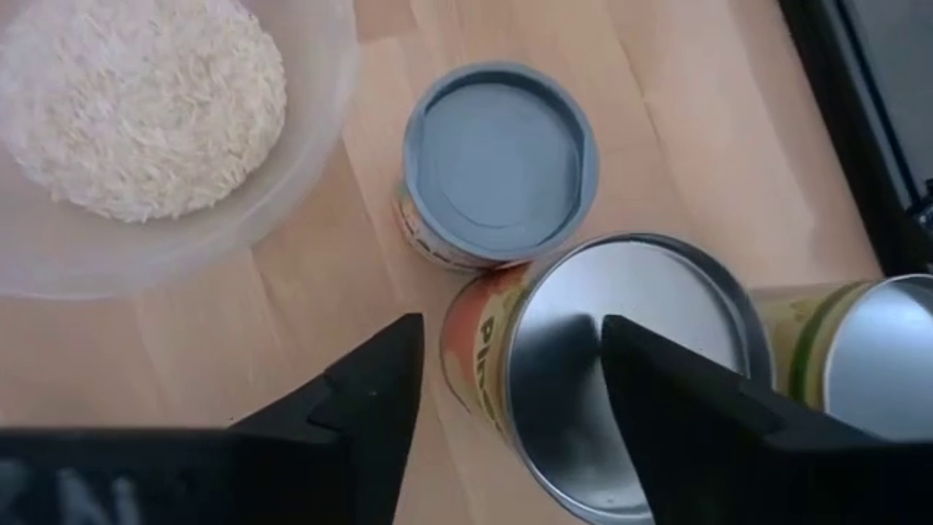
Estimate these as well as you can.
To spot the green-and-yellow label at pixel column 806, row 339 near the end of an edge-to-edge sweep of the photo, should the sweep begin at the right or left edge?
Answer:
left
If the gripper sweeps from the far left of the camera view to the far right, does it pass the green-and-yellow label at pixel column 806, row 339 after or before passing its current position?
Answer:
after
